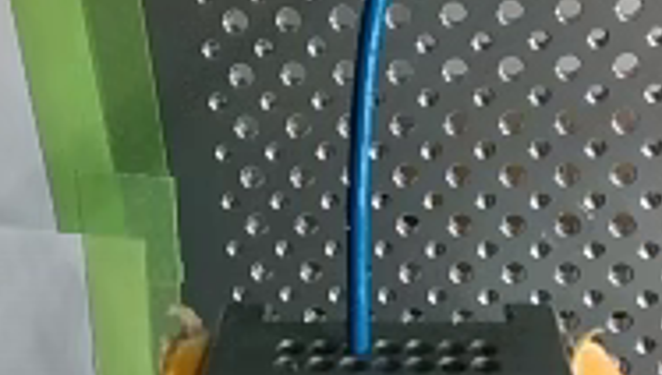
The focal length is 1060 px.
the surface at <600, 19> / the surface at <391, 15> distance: 7cm.
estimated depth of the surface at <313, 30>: 39cm.
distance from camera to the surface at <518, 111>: 38cm.
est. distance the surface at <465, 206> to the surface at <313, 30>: 9cm.
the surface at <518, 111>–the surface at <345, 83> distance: 6cm.
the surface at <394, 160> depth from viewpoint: 40cm.
